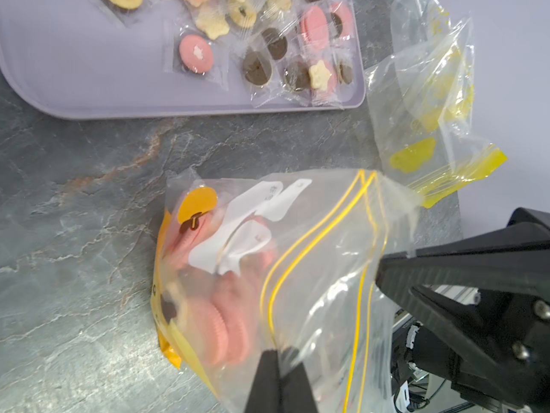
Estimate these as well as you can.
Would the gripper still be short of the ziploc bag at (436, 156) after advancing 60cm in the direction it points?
no
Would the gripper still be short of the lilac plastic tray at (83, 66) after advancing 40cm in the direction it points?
no
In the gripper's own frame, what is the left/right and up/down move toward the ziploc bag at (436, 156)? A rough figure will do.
The sideways and vertical offset from the gripper's axis to the ziploc bag at (436, 156) is 0.22m right and 0.04m down.
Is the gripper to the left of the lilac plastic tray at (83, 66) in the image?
no
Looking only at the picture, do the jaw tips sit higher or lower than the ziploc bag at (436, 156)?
In the picture, the jaw tips appear lower than the ziploc bag at (436, 156).
